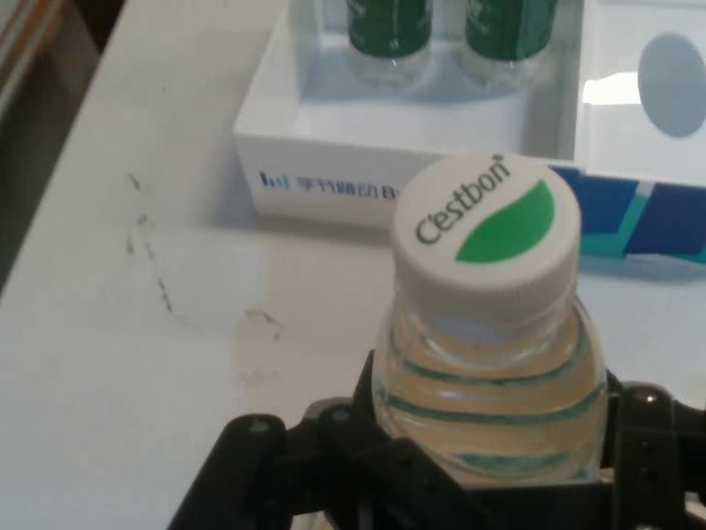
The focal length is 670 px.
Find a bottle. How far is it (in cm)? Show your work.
Pixel: (388, 30)
Edges: (351, 44), (428, 44)
Size in pixels = 428 - 351 = 77 px
Real size ≈ 5.5 cm
Depth = focal length × real size / size in pixels = 670 × 5.5 / 77 = 47.9 cm
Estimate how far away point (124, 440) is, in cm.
36.8
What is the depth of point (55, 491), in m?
0.36
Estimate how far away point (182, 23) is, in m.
0.57
